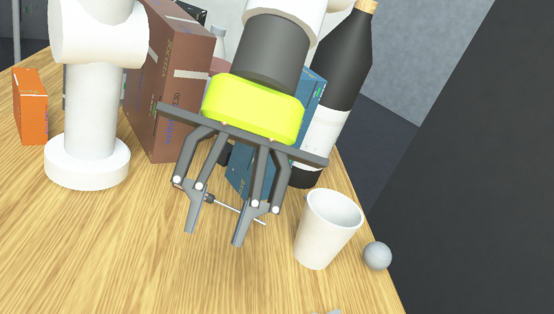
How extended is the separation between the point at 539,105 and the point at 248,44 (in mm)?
644

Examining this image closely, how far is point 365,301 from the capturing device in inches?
17.61

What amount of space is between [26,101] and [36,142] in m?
0.063

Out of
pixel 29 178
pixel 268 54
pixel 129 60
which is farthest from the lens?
pixel 29 178

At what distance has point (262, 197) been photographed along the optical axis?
55.0cm

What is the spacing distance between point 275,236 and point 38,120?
1.167 ft

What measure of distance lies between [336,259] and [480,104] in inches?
21.31

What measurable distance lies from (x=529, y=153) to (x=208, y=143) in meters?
0.584

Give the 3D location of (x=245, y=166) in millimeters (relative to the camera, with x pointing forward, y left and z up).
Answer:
(528, 47, -15)

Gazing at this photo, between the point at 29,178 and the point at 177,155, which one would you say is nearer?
the point at 29,178

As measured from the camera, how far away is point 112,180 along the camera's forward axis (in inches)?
18.19

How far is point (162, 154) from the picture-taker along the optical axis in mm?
541

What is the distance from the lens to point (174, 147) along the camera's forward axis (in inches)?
21.47

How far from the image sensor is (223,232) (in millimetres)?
469

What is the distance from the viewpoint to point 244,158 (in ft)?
1.730

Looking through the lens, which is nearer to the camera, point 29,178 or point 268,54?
point 268,54

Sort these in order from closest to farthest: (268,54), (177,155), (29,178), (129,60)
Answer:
(268,54), (129,60), (29,178), (177,155)

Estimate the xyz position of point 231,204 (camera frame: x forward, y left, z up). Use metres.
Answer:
(0.523, 0.067, -0.070)

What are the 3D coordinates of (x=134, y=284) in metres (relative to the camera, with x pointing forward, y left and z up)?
(0.364, 0.147, -0.131)

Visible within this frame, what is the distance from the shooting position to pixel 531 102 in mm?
668

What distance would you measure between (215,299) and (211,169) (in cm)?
20.4

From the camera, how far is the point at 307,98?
476 mm

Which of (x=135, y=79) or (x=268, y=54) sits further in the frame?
(x=135, y=79)
